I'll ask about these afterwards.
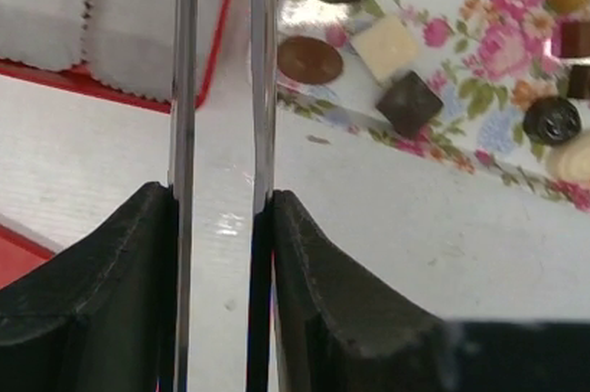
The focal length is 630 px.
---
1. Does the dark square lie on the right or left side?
right
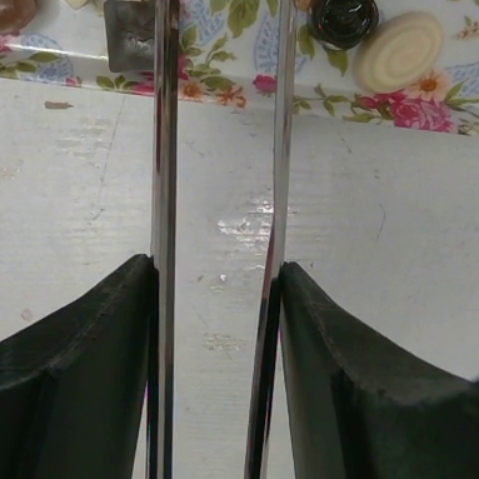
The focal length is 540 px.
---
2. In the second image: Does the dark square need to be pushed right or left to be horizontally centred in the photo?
right
